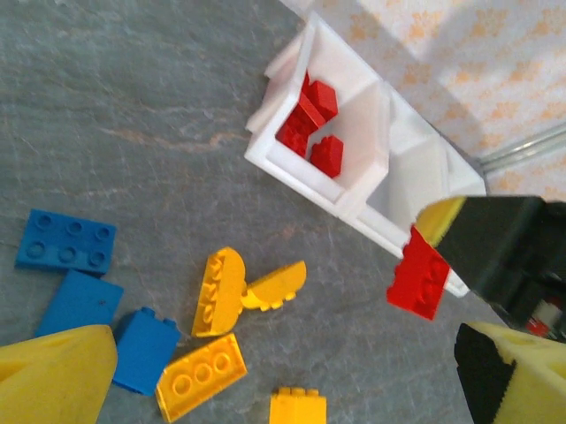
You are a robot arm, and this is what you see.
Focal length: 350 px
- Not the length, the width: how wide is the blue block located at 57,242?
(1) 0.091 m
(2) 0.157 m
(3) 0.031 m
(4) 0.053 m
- 3
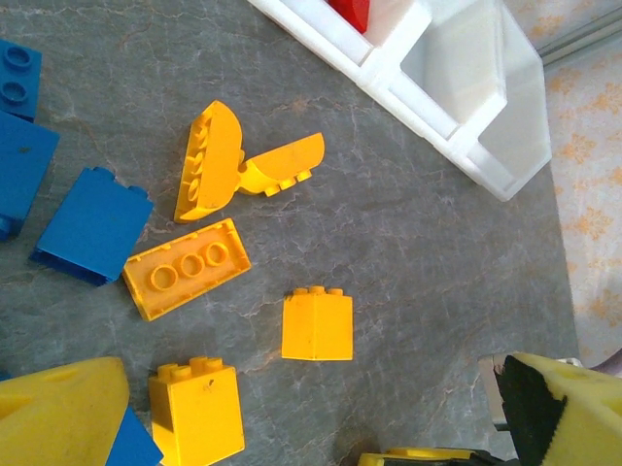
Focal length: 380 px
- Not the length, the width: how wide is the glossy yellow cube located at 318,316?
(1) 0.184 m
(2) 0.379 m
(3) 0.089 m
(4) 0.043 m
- 4
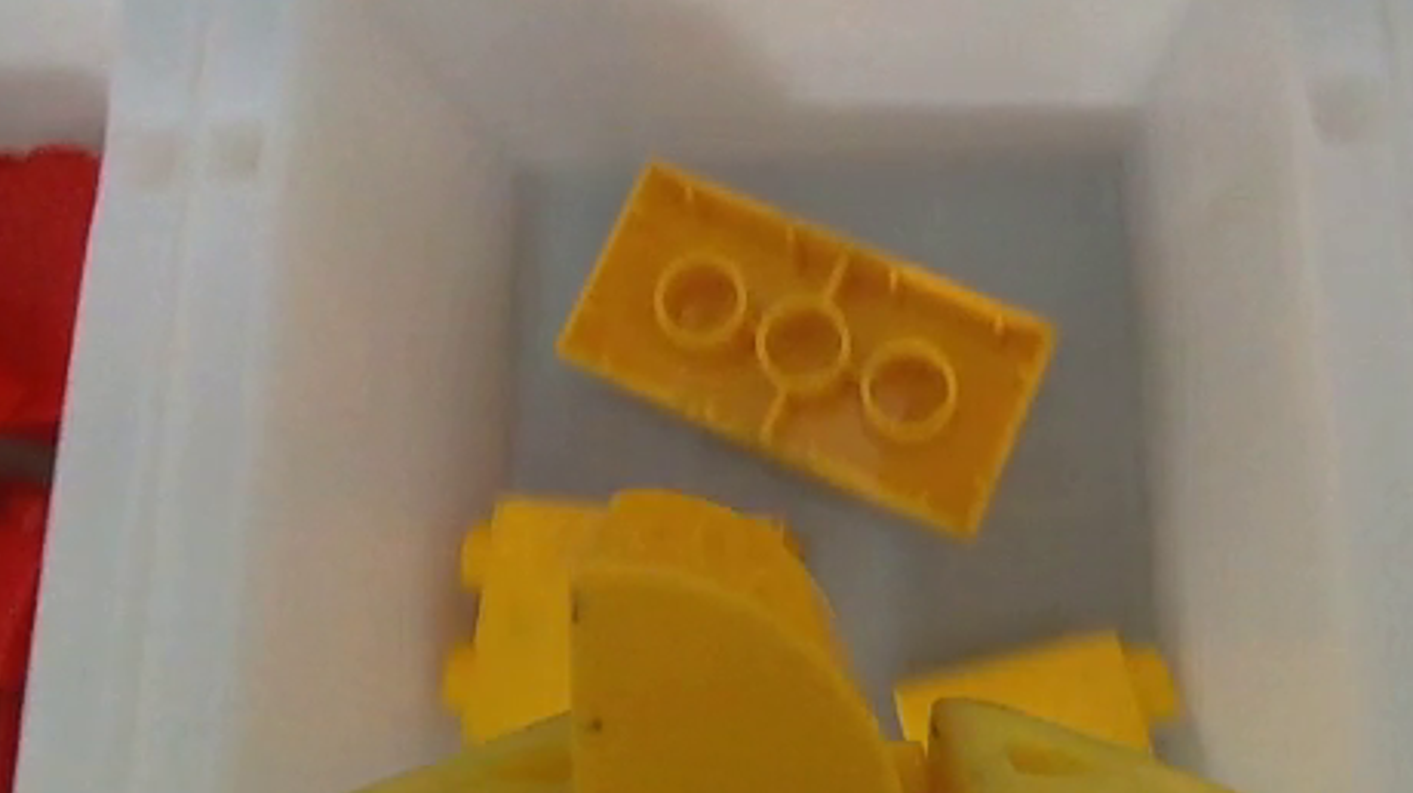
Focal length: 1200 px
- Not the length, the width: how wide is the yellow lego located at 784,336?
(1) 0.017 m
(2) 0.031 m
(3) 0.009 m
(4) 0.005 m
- 2
